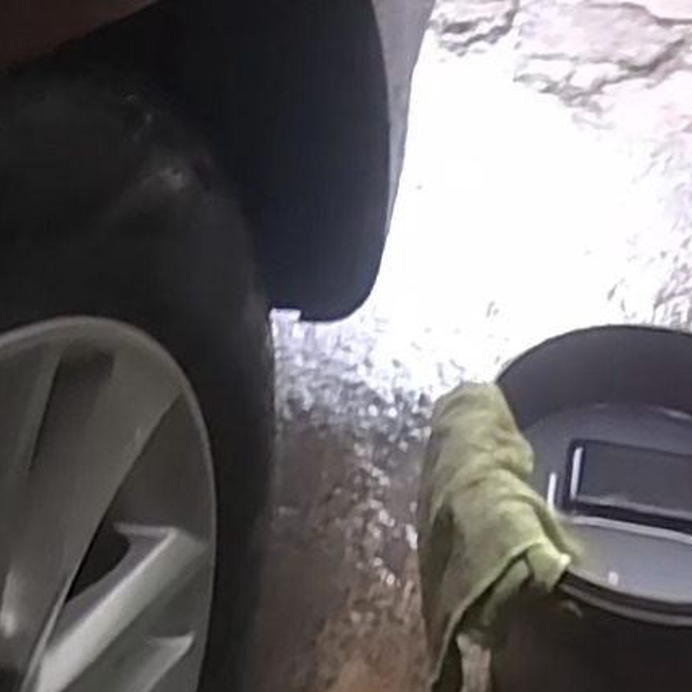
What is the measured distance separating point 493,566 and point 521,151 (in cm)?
81.4

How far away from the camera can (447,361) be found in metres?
1.06

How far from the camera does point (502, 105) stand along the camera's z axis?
1408 millimetres

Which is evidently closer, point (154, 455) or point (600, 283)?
point (154, 455)

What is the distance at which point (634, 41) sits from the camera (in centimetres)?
166.8

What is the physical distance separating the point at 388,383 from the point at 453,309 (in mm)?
131

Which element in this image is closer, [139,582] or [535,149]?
[139,582]

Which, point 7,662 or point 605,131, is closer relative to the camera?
point 7,662

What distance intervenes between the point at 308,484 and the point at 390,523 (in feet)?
0.27

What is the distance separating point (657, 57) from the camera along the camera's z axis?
64.24 inches

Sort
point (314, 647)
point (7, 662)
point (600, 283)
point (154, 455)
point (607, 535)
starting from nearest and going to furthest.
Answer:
point (7, 662) → point (154, 455) → point (607, 535) → point (314, 647) → point (600, 283)

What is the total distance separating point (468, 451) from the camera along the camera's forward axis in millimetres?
634

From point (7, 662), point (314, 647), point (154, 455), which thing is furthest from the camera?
point (314, 647)

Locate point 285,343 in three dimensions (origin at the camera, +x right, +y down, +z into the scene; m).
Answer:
(-0.064, -0.004, 1.070)

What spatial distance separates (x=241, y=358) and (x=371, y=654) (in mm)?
337

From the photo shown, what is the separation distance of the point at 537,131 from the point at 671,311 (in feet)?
1.21

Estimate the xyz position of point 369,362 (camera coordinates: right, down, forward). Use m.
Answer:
(0.023, 0.015, 1.050)

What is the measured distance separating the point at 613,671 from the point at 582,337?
210 mm

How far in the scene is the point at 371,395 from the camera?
1.02 metres

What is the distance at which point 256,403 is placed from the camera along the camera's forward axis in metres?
0.61

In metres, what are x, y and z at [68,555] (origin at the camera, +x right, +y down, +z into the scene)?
(-0.119, 0.088, 0.448)

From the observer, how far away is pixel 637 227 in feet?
3.94

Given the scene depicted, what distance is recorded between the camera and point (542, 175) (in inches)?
50.11
